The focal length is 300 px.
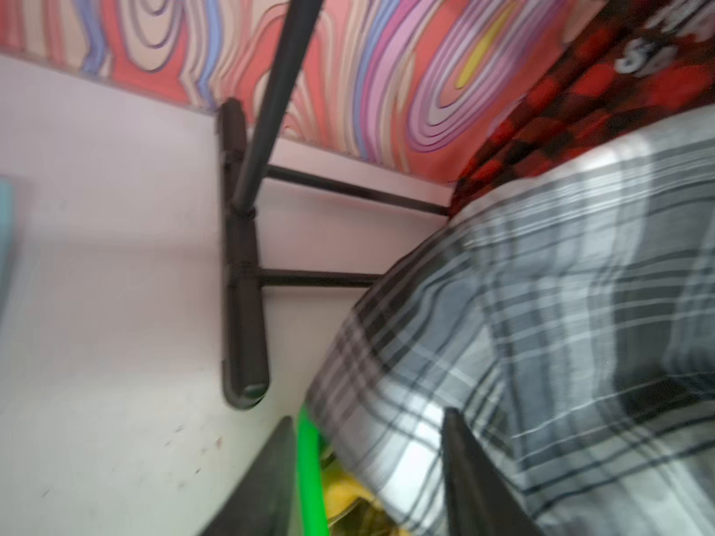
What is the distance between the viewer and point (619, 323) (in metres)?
0.136

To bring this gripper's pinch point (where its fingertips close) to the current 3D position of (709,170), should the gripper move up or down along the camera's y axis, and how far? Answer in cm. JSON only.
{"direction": "up", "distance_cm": 8.4}

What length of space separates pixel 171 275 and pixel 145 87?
0.296 m

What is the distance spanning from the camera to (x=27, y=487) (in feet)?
0.648

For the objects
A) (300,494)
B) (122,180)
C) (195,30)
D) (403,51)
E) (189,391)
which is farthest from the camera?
(403,51)

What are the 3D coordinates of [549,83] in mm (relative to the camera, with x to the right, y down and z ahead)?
(306, -274, 474)

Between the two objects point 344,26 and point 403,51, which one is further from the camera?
point 403,51

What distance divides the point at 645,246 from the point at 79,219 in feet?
1.393

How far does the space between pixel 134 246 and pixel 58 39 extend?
0.926 feet

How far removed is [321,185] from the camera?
0.452m

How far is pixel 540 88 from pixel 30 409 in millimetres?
701

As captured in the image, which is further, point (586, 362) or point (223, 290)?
point (223, 290)

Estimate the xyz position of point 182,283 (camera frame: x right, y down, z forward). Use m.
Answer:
(-0.180, 0.015, 0.308)

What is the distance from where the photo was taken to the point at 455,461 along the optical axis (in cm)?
7.9

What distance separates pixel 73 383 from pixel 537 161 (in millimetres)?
581

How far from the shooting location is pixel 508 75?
56.6 cm

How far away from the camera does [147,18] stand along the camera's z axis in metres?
0.366

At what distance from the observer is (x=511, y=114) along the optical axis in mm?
519

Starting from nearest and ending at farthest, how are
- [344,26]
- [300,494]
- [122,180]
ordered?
[300,494], [122,180], [344,26]

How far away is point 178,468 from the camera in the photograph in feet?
0.785

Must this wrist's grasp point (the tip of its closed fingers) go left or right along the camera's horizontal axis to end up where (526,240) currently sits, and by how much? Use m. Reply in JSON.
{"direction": "right", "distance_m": 0.067}

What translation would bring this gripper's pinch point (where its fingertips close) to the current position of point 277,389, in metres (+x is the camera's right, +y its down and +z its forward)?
(-0.081, 0.066, 0.209)

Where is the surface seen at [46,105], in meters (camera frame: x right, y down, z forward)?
(-0.343, -0.167, 0.325)

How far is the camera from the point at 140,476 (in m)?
0.226

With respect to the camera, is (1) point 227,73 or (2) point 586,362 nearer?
(2) point 586,362

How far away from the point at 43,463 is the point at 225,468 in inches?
4.69

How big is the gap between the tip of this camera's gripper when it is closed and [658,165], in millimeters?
149
